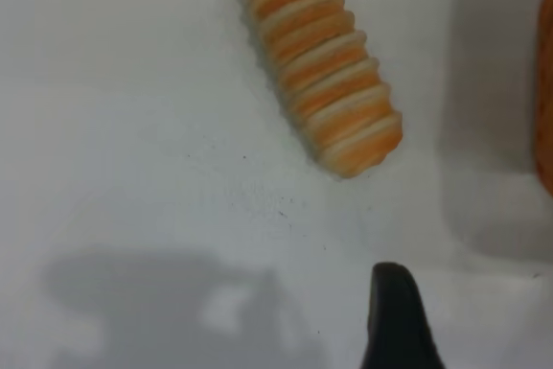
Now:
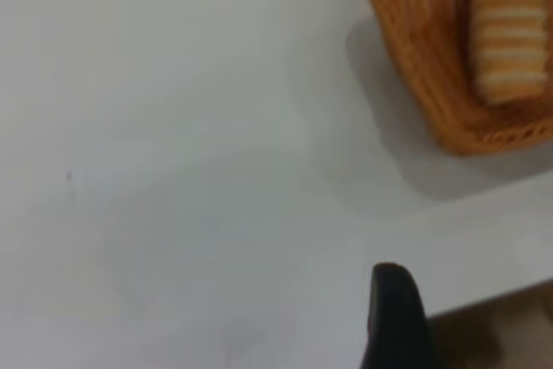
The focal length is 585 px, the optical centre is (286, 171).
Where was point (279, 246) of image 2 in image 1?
[207, 297]
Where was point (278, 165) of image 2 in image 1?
[238, 170]
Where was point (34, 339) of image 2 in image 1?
out of view
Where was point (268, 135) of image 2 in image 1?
[236, 120]
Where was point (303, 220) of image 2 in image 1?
[251, 266]
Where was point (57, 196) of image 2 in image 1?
out of view
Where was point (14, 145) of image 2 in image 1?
out of view
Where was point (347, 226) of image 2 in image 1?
[309, 291]
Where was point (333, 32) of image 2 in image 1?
out of view
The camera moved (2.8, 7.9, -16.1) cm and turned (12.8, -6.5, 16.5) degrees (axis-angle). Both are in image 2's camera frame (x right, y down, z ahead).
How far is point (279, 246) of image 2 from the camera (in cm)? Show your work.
In image 1: (207, 297)
Lens distortion: small
Corrected for the turn = (207, 297) rotated by (-12.8, 6.5, -16.5) degrees = (331, 450)
Disparity in y = 450 - 246 = 204 px
Pixels from centre = 450 - 171 = 279 px
Depth = (focal length * move down - pixels from centre * move ahead) / disparity = (585 * 7.9 - 279 * (-16.1)) / 204 = (4621.5 - (-4491.9)) / 204 = 9113.4 / 204 = 44.7 cm
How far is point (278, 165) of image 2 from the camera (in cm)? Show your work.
In image 1: (238, 170)
Lens distortion: small
Corrected for the turn = (238, 170) rotated by (-12.8, 6.5, -16.5) degrees = (324, 306)
Disparity in y = 306 - 165 = 141 px
Pixels from centre = 306 - 171 = 135 px
Depth = (focal length * move down - pixels from centre * move ahead) / disparity = (585 * 7.9 - 135 * (-16.1)) / 141 = (4621.5 - (-2173.5)) / 141 = 6795 / 141 = 48.2 cm
